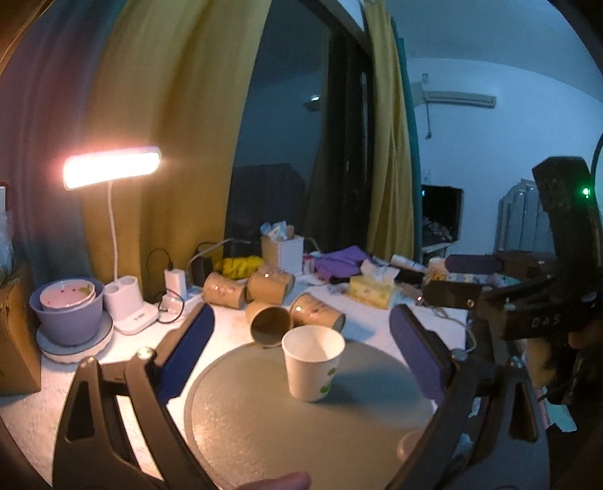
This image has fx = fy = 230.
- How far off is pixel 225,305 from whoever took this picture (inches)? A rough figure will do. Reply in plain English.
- The distance from the camera to pixel 225,305 is 18 in.
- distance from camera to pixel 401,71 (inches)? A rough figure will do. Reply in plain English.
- In this image, the depth of pixel 401,71 is roughly 44 in.
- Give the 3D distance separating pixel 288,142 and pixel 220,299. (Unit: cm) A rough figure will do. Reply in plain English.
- In the real scene, pixel 288,142 and pixel 220,299 are separated by 90 cm, point to point.
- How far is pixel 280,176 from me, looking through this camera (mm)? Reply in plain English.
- From the lens, pixel 280,176 is about 1079 mm away.
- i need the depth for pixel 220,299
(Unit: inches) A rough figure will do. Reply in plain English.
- Pixel 220,299 has a depth from the camera of 18 in.
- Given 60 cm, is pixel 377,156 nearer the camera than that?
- Nope.
